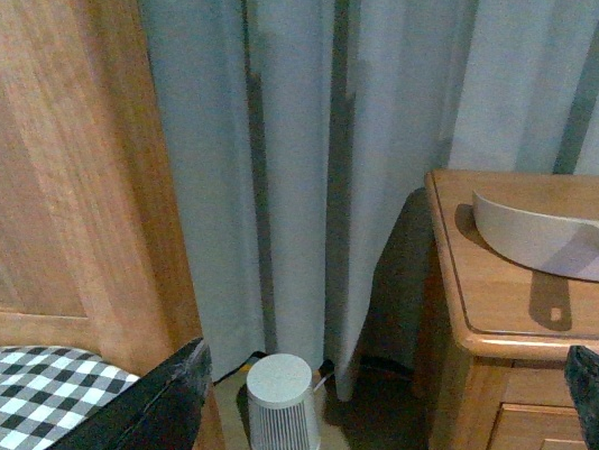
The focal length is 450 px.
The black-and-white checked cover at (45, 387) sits 0.327 metres from the gripper's fingertips.
